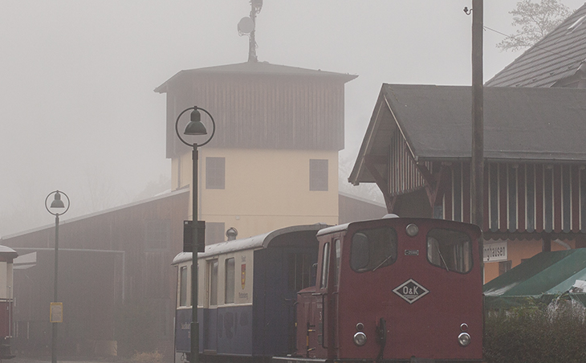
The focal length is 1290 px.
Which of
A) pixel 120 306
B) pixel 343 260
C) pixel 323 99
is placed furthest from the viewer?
pixel 323 99

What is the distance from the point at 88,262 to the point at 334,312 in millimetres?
29944

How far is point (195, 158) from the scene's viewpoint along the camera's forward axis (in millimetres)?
20550

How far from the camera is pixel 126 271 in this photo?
46.7 meters

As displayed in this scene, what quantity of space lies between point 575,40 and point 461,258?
19585mm

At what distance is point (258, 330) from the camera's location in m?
21.0

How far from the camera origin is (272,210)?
51305 millimetres

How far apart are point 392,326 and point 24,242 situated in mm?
32972

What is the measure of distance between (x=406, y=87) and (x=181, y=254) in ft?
18.7

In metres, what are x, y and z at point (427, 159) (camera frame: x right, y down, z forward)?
(2.48, -0.41, 23.70)

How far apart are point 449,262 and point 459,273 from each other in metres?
0.21

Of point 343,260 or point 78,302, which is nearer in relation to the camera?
point 343,260

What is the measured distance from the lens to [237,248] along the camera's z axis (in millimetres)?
22393

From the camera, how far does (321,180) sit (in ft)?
172

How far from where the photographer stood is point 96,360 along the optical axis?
42073mm

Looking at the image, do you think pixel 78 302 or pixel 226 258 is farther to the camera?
pixel 78 302

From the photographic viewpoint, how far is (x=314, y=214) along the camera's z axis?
51.8 m

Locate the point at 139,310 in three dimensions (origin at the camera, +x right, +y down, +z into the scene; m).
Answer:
(-5.21, 4.36, 44.20)

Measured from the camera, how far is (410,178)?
27266 mm

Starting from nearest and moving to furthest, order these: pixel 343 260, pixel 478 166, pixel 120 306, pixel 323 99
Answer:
pixel 343 260 → pixel 478 166 → pixel 120 306 → pixel 323 99

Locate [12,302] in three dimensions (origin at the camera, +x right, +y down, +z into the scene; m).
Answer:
(-6.96, 2.99, 32.43)

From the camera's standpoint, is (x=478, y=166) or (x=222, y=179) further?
(x=222, y=179)

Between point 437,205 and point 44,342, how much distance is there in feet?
85.2
